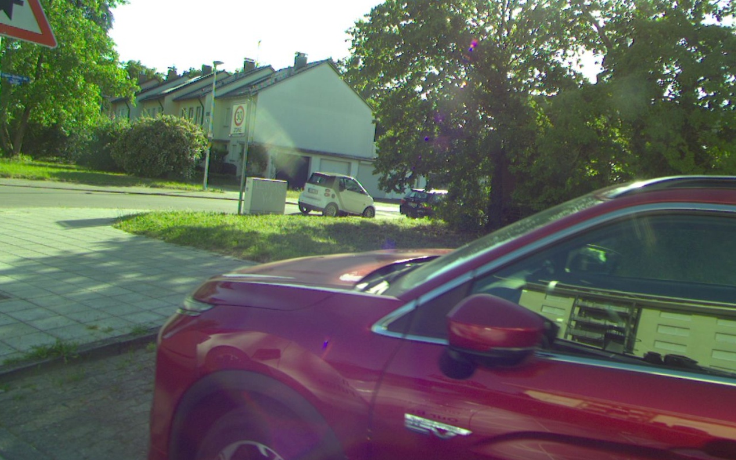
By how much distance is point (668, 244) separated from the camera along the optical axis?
1.56 meters

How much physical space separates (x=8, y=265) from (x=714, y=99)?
10.6m

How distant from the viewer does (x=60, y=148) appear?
34.9 m

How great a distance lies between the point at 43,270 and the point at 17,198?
10.2 m

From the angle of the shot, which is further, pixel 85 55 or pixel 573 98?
pixel 85 55

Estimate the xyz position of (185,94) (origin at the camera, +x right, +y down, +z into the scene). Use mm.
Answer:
(-16346, -11836, 52174)

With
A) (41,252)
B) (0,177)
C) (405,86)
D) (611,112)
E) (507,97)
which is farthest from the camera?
(0,177)

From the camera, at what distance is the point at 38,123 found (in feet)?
106

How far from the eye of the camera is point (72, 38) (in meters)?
30.7

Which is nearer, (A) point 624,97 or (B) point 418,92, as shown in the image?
(A) point 624,97

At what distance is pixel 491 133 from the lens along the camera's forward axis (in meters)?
14.7

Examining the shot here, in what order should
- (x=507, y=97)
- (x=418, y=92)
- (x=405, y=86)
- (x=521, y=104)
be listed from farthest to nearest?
(x=405, y=86), (x=418, y=92), (x=507, y=97), (x=521, y=104)

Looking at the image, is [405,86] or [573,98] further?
[405,86]

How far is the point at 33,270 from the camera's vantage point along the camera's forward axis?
6.45 meters

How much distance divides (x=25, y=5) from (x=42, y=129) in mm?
35566

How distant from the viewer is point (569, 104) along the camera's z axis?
952 cm

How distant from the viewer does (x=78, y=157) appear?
3571cm

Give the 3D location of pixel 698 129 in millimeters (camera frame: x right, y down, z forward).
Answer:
(5567, -1630, 9316)

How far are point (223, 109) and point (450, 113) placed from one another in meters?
35.2

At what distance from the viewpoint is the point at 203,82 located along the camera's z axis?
174 feet

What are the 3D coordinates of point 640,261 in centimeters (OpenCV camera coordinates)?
(77, 9, 159)

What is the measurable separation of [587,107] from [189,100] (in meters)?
44.0

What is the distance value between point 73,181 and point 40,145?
53.8ft
